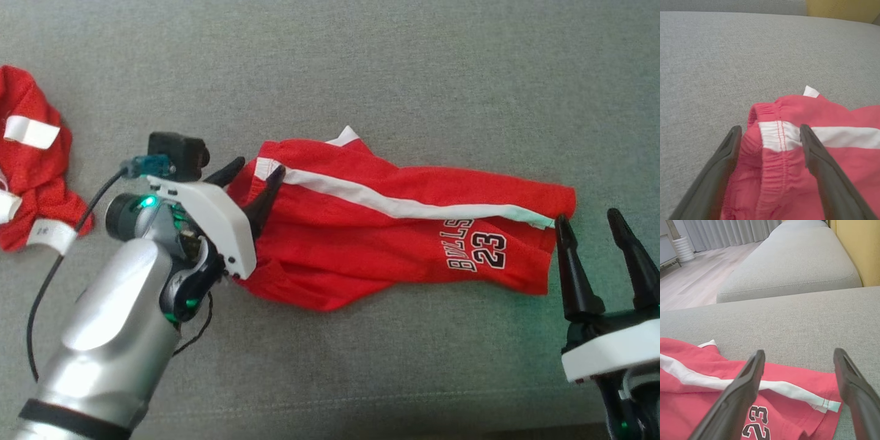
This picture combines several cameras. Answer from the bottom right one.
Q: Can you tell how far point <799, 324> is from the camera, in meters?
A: 0.308 meters
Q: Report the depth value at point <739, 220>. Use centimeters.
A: 353.7 centimeters
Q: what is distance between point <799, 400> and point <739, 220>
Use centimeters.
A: 406.7 centimeters
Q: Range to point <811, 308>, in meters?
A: 0.348 meters
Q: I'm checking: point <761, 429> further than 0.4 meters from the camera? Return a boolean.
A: false
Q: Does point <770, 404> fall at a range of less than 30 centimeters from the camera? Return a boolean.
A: true
